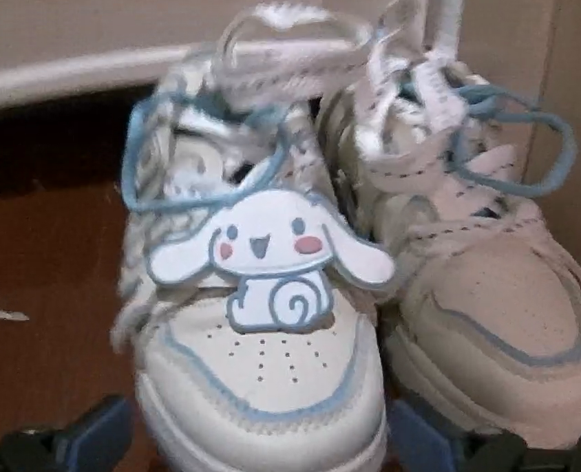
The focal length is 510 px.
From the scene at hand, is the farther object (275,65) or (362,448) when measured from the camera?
(275,65)

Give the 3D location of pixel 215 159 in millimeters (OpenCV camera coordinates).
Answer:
(-28, -28, 189)

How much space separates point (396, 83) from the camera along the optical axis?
7.36 inches

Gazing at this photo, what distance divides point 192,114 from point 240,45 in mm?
33

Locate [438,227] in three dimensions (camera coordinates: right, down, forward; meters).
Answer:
(0.053, -0.004, 0.179)

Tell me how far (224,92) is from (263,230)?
0.201 ft

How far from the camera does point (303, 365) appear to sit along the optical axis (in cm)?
14.6

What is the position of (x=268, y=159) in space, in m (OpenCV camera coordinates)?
(-0.008, -0.028, 0.185)

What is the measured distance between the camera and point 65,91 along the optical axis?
30.3cm

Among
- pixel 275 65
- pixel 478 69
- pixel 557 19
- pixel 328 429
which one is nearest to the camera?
pixel 328 429

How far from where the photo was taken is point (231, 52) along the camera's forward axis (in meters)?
0.19

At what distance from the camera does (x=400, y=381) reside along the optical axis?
0.19m

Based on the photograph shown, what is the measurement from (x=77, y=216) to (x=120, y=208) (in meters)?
0.03

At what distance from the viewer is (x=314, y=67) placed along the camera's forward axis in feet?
0.59

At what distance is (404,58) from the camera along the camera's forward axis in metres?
0.20

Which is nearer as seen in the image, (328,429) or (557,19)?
(328,429)

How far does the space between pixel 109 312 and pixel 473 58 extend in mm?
262

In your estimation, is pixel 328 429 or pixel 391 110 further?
pixel 391 110

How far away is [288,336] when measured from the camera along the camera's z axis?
0.15m

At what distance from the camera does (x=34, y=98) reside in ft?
0.98

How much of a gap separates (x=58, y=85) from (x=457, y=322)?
0.28 metres

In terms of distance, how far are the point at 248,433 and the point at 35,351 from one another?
0.13 metres

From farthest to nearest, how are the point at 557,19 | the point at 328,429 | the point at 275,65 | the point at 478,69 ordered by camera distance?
1. the point at 478,69
2. the point at 557,19
3. the point at 275,65
4. the point at 328,429
